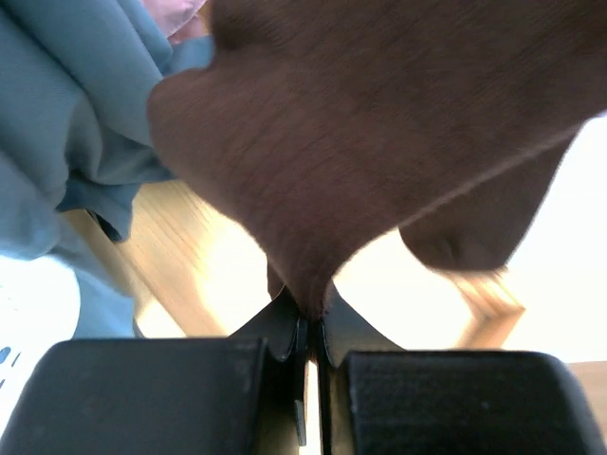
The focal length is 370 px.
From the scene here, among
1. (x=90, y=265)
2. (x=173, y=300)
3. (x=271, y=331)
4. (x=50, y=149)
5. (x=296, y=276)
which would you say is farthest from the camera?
(x=173, y=300)

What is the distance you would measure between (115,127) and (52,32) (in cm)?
7.1

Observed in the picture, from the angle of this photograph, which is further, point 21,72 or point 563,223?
point 563,223

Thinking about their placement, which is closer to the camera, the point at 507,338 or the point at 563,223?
the point at 507,338

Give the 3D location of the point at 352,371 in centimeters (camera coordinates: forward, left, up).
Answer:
(3.3, -0.4, -1.3)

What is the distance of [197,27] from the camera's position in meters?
0.279

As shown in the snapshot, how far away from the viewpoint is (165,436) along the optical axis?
30 mm

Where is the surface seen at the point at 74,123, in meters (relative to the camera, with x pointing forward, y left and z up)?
(0.162, 0.103, 0.046)

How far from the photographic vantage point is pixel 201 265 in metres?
0.279

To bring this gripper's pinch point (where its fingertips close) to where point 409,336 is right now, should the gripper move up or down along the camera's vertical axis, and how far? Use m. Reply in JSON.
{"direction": "down", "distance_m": 0.071}

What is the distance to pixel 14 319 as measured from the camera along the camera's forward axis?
0.744ft

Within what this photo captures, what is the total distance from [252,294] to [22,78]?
0.644 feet

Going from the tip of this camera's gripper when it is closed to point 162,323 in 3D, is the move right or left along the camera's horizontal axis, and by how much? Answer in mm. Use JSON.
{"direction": "left", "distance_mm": 86}

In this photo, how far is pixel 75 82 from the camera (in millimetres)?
149

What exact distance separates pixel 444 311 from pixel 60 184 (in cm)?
29.2

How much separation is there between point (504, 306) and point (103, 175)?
1.009 ft

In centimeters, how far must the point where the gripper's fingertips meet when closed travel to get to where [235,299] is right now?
14.3

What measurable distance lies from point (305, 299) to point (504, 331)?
0.805 feet

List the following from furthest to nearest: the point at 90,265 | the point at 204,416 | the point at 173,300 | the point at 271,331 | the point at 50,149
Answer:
1. the point at 173,300
2. the point at 90,265
3. the point at 50,149
4. the point at 271,331
5. the point at 204,416

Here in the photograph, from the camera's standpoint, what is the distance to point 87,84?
14.9 cm

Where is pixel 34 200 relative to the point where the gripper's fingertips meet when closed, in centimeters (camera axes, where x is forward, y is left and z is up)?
(-3.2, 8.9, 2.8)

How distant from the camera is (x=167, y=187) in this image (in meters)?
0.295

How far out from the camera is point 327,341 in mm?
78

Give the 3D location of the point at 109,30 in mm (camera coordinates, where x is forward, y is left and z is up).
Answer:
(134, 73, 72)

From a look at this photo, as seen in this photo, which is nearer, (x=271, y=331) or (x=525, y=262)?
(x=271, y=331)

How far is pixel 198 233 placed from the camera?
0.946 feet

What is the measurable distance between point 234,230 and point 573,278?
354mm
